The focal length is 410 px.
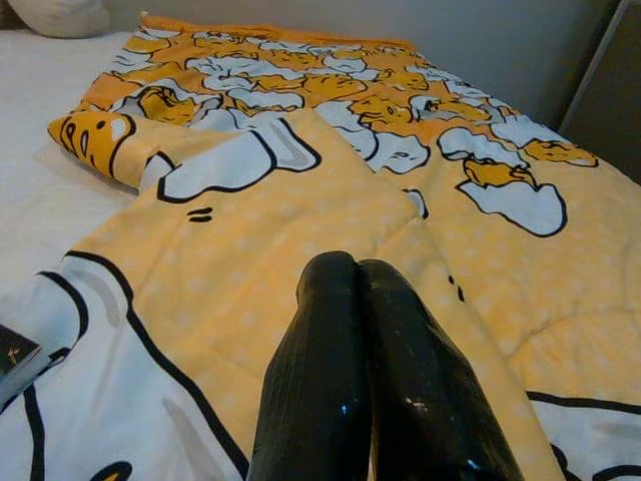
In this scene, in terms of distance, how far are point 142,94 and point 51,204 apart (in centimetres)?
28.9

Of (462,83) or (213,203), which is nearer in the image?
(213,203)

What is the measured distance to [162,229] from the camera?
0.32m

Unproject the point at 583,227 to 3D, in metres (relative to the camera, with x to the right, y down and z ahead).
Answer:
(0.287, -0.011, 0.440)

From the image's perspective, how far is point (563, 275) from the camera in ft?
1.22

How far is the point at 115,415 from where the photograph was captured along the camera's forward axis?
22.7 cm

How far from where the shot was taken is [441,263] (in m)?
0.31

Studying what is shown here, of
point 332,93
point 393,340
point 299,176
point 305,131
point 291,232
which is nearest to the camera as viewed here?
point 393,340

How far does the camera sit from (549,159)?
0.59 metres

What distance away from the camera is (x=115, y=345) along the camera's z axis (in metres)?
0.26

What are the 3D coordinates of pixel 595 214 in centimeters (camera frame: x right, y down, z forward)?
(31.7, -2.7, 46.5)

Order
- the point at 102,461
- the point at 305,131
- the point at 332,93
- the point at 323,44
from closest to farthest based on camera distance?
1. the point at 102,461
2. the point at 305,131
3. the point at 332,93
4. the point at 323,44

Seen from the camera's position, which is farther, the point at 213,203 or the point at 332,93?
the point at 332,93

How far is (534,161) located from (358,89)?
1.228 feet

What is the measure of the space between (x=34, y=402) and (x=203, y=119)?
442 mm

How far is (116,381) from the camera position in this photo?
0.786ft

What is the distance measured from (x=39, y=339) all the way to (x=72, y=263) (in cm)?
7.1

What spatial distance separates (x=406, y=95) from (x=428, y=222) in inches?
18.39

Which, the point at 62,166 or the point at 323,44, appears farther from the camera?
the point at 323,44

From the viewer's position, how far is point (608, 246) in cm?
41.7

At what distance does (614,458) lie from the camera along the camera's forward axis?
0.26m

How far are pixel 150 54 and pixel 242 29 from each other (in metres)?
0.35

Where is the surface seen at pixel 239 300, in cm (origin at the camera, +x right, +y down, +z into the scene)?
(-5.2, 4.0, 26.6)
